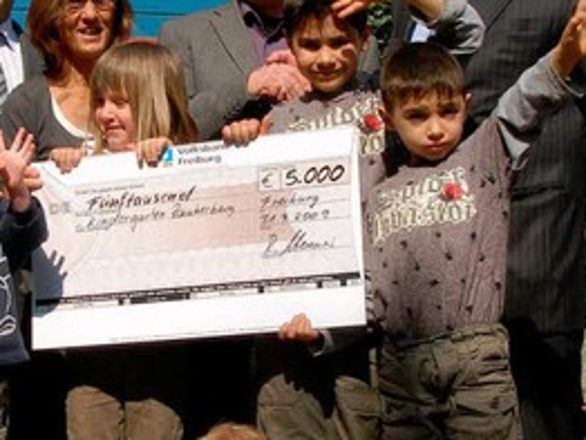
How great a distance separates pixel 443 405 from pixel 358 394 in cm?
31

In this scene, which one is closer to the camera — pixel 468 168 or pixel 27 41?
pixel 468 168

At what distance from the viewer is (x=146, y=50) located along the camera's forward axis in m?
4.67

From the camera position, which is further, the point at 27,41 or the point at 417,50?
the point at 27,41

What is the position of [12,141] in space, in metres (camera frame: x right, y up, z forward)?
(-0.90, 0.25, 4.98)

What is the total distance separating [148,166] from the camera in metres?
4.75

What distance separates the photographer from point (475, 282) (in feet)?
14.4

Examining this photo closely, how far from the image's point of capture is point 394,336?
451 centimetres

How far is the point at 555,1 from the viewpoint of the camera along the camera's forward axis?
4.89 meters

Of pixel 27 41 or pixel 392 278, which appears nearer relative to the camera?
pixel 392 278

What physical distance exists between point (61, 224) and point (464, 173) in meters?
1.26

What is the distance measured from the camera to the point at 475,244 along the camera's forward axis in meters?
4.41

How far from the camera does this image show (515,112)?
4.39m

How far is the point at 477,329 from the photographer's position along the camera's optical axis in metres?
4.40

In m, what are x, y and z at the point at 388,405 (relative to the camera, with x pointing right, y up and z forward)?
(0.27, -0.53, 4.52)

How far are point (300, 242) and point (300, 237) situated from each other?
0.01 metres

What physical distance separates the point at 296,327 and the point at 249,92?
0.76 metres

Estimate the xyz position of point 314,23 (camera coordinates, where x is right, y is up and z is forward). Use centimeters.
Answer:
(6, 58, 462)

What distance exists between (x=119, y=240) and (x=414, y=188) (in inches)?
36.9

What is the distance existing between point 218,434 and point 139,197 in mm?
996

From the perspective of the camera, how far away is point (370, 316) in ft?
15.1
